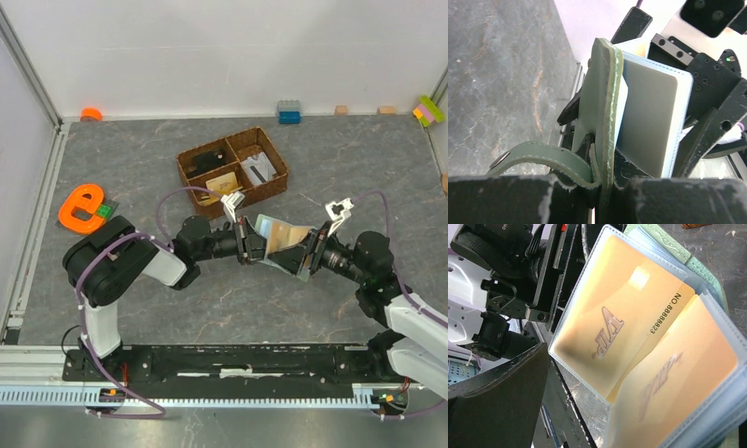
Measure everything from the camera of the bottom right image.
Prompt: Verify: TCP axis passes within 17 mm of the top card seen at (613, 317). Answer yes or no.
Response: No

